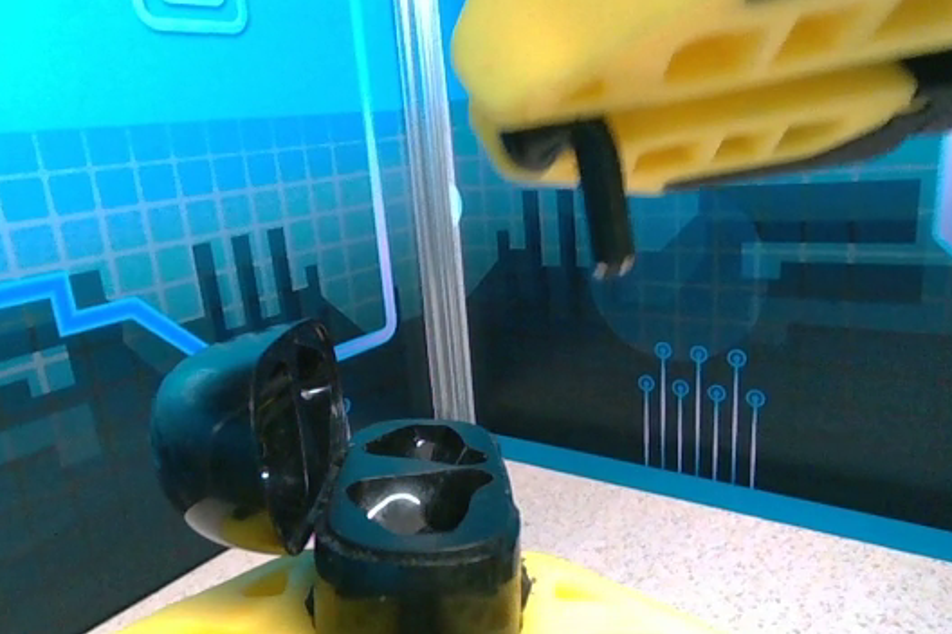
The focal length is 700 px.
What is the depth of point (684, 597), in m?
0.55
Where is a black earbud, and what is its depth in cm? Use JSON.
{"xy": [604, 213], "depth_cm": 9.6}
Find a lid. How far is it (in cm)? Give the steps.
Pixel: (253, 433)
Endpoints: (232, 340), (273, 553)
Span in pixels = sqrt((273 - 232)^2 + (553 - 340)^2) = 217 px
True span ≈ 2.4 cm
Distance from the camera = focal length * true span / span in pixels = 700 * 2.4 / 217 = 7.7 cm
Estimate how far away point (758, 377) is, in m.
0.67
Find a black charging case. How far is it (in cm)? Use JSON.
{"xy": [411, 604], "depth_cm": 6.0}
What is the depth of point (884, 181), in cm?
56.7
